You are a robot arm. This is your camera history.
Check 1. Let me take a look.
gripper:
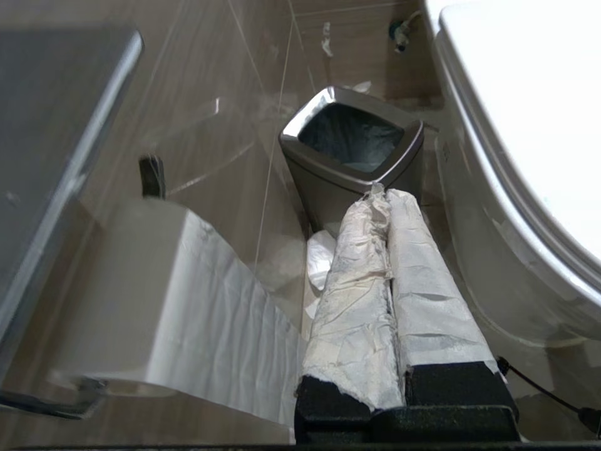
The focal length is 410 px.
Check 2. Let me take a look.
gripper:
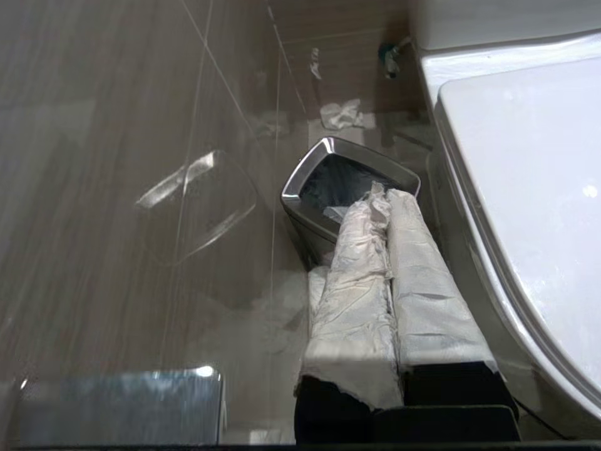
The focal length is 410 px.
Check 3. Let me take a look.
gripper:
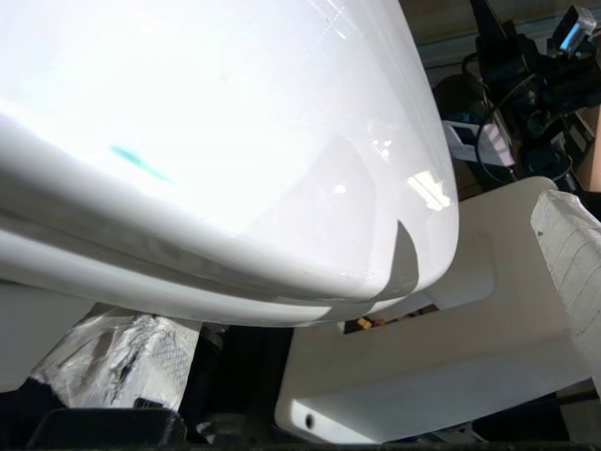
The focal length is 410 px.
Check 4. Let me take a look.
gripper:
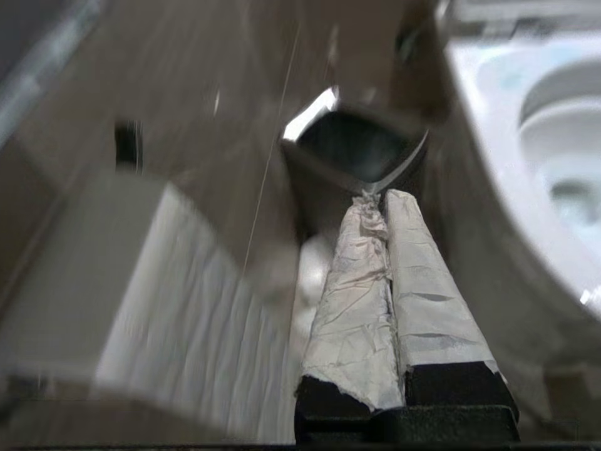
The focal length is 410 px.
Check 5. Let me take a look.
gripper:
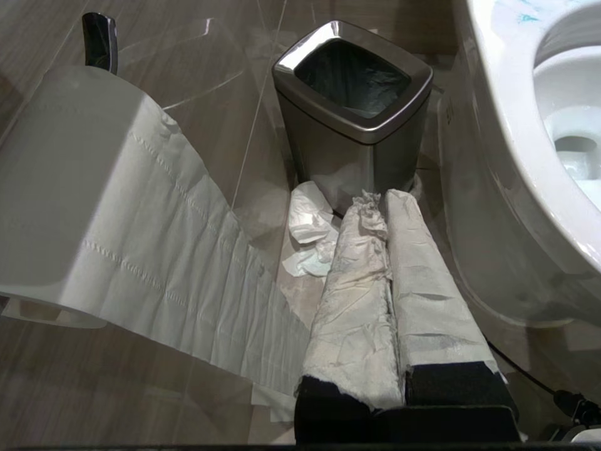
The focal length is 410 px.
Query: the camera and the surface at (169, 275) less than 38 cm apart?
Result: Yes.
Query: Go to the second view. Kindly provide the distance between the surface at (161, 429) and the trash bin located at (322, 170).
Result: That's roughly 54.7 cm.
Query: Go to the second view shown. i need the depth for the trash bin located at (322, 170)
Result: 78.4 cm.
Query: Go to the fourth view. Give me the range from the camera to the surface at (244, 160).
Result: Looks like 58.7 cm.
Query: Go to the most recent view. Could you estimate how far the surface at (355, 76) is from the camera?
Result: Around 70.3 cm.
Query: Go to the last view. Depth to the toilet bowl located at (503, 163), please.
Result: It's roughly 40.1 cm from the lens.
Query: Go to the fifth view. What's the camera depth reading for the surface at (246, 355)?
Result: Maybe 33.3 cm.
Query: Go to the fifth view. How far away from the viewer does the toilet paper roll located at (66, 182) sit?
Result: The depth is 16.7 cm.
